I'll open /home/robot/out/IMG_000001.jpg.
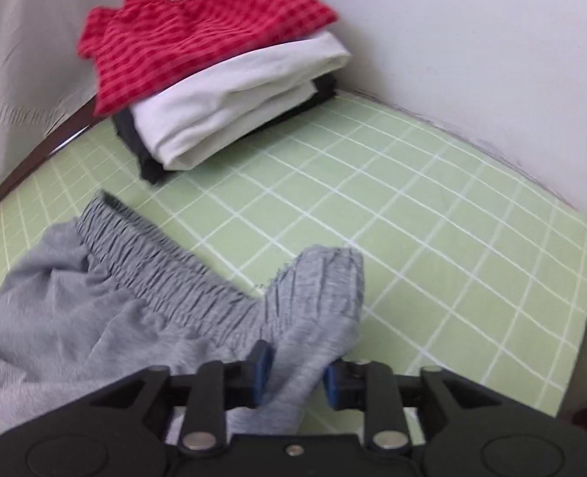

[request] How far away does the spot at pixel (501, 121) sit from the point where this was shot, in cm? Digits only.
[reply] 28.3
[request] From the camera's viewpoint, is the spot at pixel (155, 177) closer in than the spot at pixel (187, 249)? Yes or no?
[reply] no
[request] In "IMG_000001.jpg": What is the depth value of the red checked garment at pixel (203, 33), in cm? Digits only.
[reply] 26.8
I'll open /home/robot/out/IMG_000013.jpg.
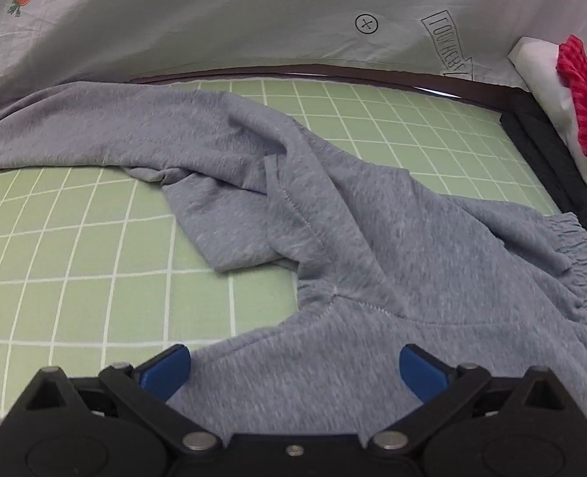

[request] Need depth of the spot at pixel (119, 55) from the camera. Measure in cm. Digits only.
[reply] 29.3
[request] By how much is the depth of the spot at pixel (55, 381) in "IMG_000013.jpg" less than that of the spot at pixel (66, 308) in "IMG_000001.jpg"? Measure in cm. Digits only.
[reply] 14.7
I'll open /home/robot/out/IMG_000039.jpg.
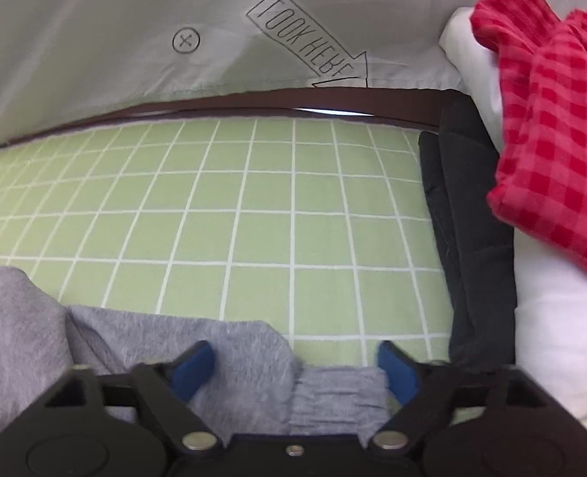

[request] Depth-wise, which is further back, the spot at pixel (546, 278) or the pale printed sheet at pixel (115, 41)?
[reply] pale printed sheet at pixel (115, 41)
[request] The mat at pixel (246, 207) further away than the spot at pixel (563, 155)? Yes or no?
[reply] yes
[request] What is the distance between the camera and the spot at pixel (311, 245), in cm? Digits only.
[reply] 20.8
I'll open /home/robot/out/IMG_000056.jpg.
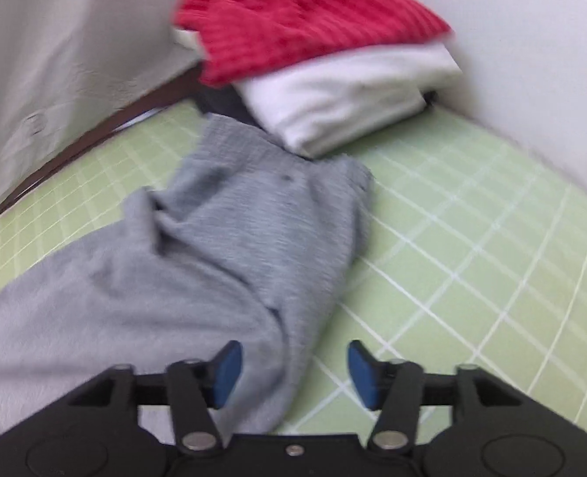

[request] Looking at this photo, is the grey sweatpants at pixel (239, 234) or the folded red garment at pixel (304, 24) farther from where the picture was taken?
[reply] folded red garment
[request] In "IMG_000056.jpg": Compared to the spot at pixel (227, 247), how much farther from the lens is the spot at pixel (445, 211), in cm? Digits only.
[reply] 3.7
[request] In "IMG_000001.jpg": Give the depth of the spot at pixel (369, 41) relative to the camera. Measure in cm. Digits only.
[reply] 33.9
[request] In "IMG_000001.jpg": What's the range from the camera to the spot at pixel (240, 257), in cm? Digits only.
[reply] 24.9
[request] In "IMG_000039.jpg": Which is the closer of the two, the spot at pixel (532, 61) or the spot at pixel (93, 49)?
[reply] spot at pixel (532, 61)
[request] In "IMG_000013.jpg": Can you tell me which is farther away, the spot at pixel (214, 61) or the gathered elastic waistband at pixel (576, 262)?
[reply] spot at pixel (214, 61)
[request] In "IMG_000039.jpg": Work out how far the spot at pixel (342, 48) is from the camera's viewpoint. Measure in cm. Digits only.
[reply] 25.9
